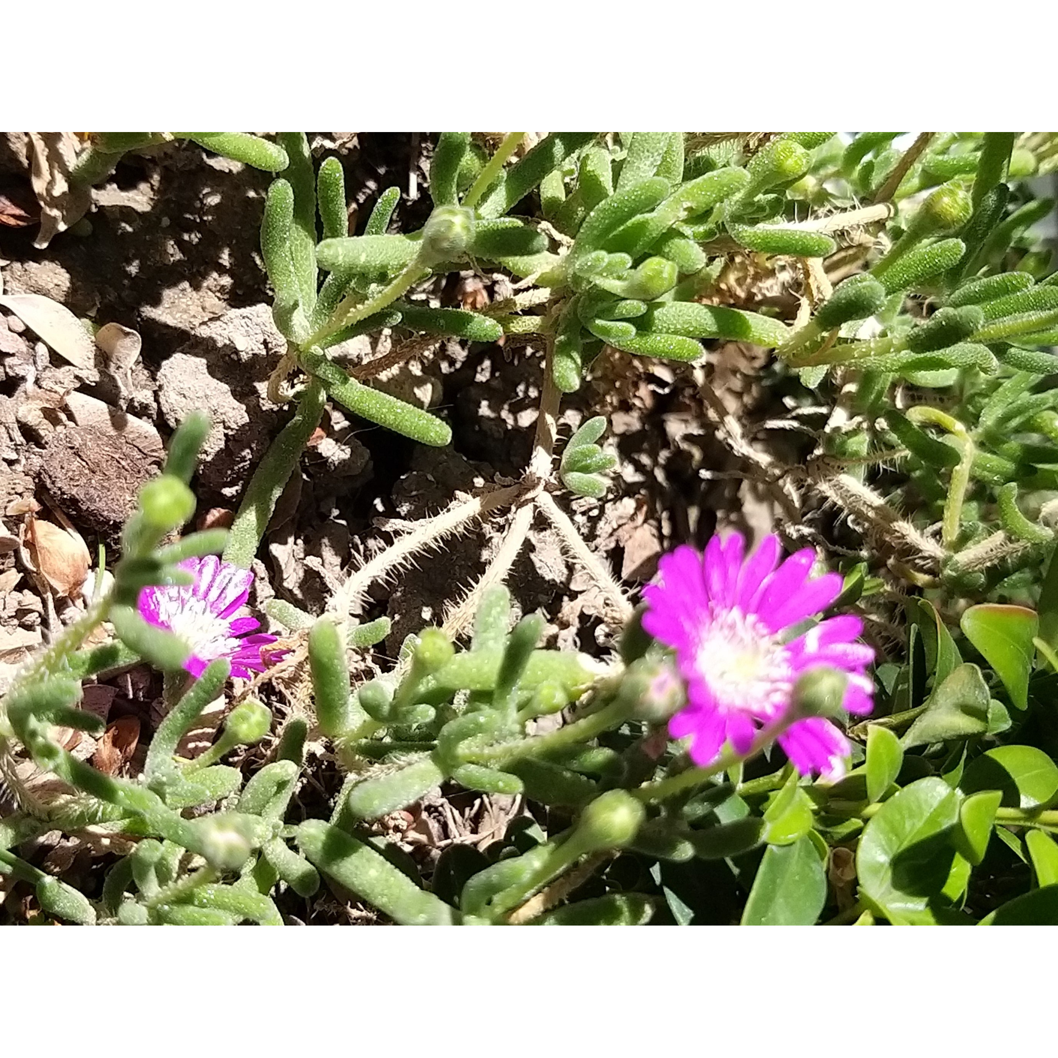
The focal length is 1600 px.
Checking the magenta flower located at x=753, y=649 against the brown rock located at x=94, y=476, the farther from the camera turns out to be the brown rock.
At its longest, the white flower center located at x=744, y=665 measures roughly 1.1 centimeters.
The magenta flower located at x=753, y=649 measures 2.7 centimeters across.
